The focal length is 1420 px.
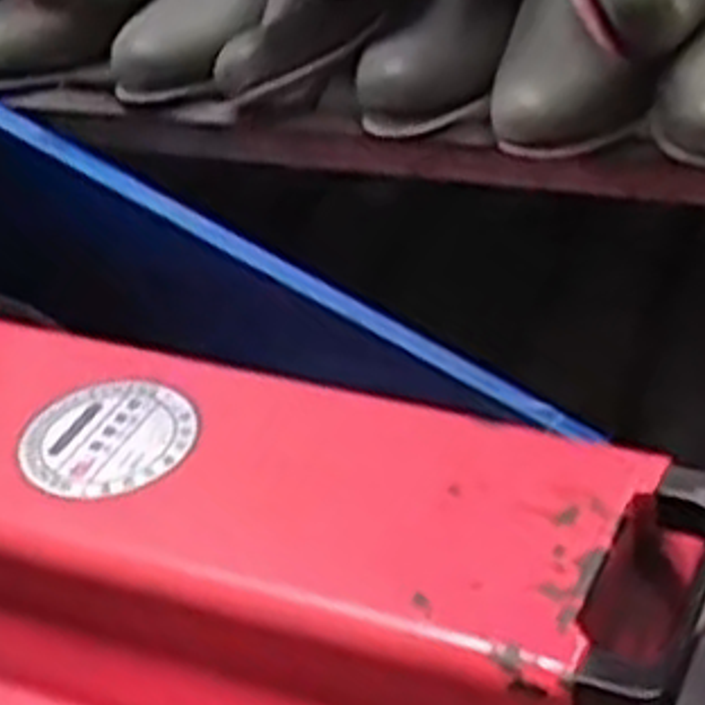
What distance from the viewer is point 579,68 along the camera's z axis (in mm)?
781

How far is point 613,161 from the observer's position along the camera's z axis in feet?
2.683

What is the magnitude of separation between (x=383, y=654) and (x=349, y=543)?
63mm

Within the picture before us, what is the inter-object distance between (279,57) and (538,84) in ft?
0.624

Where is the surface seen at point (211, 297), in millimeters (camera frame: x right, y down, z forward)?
(-94, -36, 947)

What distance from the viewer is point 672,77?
0.787 m

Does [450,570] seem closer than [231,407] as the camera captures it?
Yes

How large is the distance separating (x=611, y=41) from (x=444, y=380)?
0.786 ft

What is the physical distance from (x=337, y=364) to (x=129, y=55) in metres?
0.238

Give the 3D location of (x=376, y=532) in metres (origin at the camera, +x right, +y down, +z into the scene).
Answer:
(0.012, 0.088, 0.686)

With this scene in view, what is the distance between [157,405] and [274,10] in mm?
282

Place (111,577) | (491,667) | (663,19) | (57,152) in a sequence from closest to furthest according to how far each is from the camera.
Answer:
(491,667), (111,577), (663,19), (57,152)

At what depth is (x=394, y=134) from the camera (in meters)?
0.864

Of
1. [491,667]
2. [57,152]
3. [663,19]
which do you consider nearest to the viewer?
[491,667]

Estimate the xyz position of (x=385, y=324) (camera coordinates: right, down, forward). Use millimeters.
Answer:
(21, -17, 892)

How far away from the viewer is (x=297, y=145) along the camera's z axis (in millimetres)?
899

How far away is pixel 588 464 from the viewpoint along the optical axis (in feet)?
2.309

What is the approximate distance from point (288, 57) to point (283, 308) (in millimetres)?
158

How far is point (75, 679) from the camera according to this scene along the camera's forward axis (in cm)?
72.5

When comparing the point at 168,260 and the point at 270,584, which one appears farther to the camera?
the point at 168,260

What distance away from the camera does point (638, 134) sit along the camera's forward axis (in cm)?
80.2

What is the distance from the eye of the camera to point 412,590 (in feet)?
2.118

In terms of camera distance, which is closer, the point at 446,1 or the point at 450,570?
the point at 450,570
